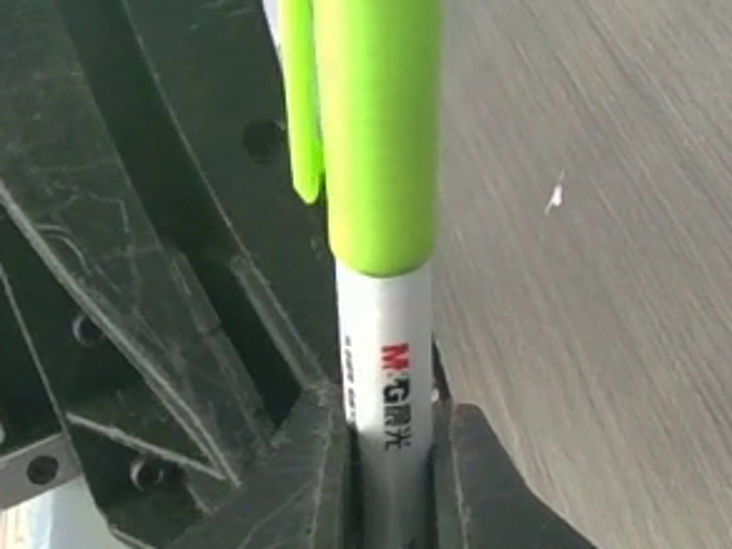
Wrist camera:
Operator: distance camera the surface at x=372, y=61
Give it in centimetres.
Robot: 9.7 centimetres
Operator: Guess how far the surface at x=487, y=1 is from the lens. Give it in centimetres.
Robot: 65.3 centimetres
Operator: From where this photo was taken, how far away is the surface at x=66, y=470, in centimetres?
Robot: 20.8 centimetres
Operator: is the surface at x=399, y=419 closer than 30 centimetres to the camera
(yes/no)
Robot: yes
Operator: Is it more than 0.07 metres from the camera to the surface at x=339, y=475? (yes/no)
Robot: yes
